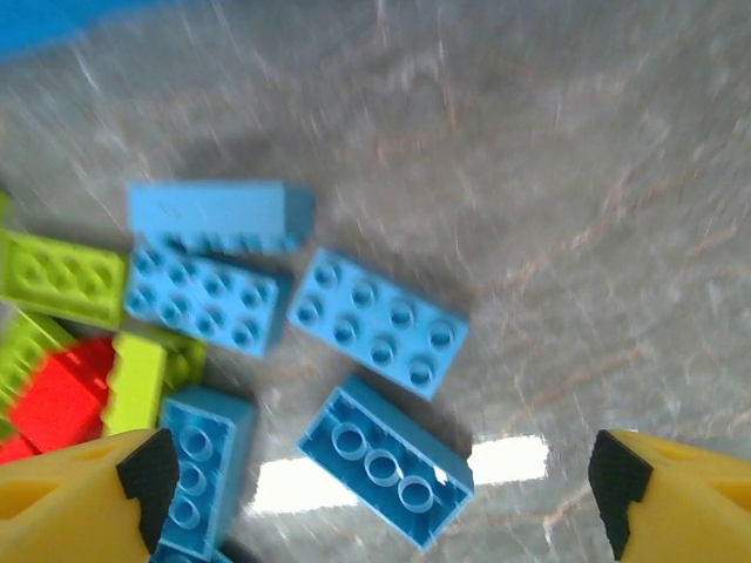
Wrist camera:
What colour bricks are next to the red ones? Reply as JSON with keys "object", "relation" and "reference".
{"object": "green bricks", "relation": "next to", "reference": "red bricks"}
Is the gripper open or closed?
It's open.
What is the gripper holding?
The gripper isn't holding anything.
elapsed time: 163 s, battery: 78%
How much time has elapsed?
163 seconds have elapsed.
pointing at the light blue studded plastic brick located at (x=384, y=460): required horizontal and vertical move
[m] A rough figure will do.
Roughly 0.00 meters right and 0.07 meters down.
